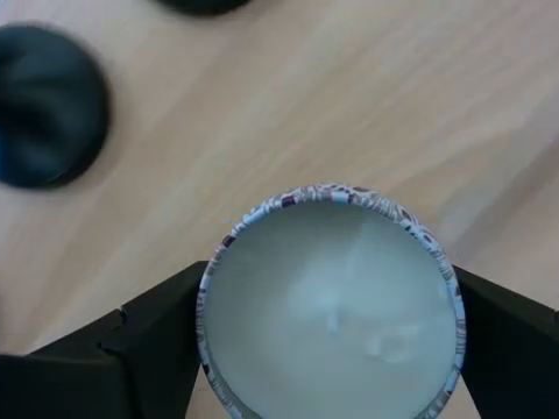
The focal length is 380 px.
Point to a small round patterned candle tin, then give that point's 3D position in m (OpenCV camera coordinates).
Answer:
(328, 310), at (0.012, 0.024, 0.090)

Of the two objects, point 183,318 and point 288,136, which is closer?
point 183,318

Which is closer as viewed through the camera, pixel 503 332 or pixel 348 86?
pixel 503 332

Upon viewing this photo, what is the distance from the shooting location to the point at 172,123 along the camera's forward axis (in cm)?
18.6

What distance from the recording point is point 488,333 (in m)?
0.079

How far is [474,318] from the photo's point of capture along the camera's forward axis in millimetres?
84

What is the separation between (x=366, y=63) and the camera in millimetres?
178

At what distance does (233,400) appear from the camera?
0.090 metres

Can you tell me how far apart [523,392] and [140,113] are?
7.24 inches

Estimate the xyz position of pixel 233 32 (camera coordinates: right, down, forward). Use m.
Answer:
(-0.022, -0.086, 0.184)

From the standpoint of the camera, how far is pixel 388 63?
17.7 centimetres

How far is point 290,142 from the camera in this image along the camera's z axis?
18.1 cm

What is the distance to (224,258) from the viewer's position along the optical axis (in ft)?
0.291

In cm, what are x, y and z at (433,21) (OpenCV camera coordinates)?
(7.3, -8.8, 17.4)

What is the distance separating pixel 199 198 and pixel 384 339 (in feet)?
0.401

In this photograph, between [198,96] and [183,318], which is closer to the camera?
[183,318]

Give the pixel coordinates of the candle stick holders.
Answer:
[30, 107]

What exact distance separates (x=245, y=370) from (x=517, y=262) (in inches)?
5.61

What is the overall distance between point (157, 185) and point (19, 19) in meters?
0.111
